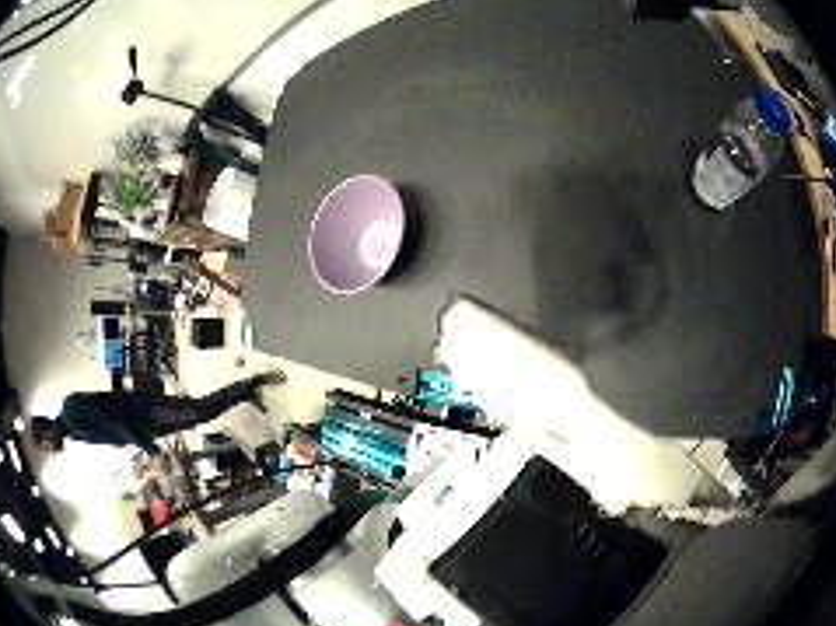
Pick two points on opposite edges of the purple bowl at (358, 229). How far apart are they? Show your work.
Physical span ≈ 15.3 cm
Edges: (309, 234), (400, 234)
Apparent span = 400 - 309 = 91 px
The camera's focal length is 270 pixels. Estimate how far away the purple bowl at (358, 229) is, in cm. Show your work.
Distance from the camera = focal length · physical span / apparent span = 270 · 15.3 / 91 = 45.4 cm
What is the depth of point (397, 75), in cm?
46.9
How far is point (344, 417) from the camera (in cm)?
57.2
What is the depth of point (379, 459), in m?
0.52
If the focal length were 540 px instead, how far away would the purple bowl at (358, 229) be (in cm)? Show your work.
Distance from the camera = focal length · physical span / apparent span = 540 · 15.3 / 91 = 90.8 cm
